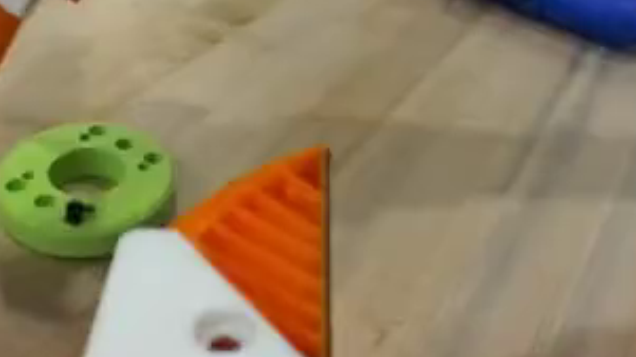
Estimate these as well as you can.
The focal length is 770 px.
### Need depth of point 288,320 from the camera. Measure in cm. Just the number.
12.4

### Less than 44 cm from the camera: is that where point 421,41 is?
nope

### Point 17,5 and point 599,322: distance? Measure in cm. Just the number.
30.5

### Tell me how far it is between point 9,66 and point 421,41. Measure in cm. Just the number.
29.2

